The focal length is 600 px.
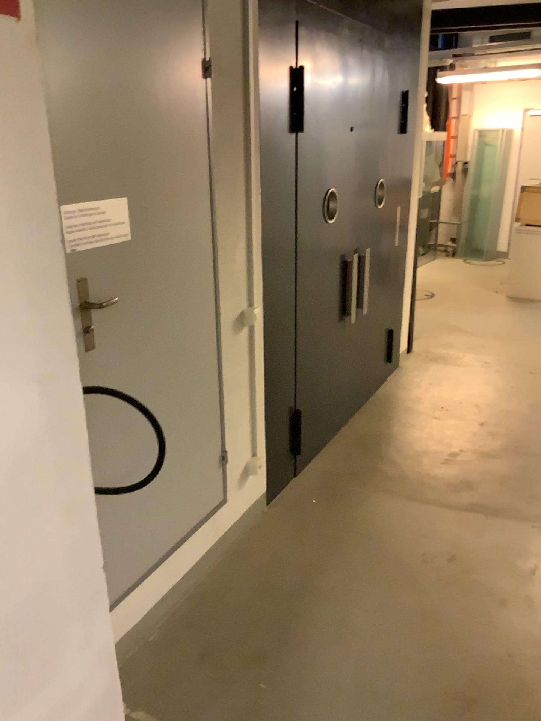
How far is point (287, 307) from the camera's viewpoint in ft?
10.6

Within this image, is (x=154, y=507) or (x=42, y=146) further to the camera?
(x=154, y=507)

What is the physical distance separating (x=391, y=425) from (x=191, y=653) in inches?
91.8

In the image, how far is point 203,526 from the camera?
2.75 metres

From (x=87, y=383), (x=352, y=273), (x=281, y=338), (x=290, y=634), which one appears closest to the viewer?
(x=87, y=383)

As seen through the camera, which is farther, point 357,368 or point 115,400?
point 357,368

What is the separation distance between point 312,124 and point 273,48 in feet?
1.72

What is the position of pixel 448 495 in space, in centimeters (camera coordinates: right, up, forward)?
(100, -80, 339)

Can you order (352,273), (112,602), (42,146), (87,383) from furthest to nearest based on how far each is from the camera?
(352,273) > (112,602) > (87,383) > (42,146)

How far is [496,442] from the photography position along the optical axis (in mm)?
3992

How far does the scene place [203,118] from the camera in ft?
7.37

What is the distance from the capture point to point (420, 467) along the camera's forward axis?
12.1ft

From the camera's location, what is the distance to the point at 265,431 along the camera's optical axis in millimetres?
3176

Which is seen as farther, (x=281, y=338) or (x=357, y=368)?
(x=357, y=368)

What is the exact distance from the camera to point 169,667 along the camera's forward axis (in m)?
2.28

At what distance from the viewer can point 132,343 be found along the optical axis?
81.8 inches

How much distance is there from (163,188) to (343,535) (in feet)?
6.30

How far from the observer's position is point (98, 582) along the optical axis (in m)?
1.34

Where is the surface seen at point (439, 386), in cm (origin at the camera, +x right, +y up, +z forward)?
(139, -27, 491)

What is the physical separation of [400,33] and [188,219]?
111 inches

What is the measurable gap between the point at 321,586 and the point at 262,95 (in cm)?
218

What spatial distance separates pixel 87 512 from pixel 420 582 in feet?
6.33

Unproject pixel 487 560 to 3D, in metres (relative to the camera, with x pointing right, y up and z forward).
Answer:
(1.03, -0.98, 2.85)
